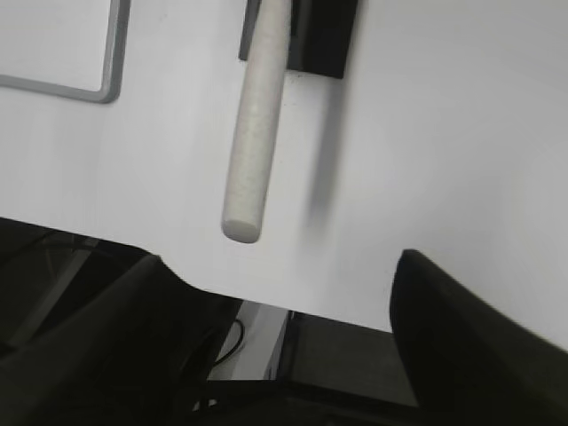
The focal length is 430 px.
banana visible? no
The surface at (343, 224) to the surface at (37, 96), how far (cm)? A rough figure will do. 26 cm
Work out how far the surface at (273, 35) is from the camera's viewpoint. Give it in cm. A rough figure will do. 19 cm
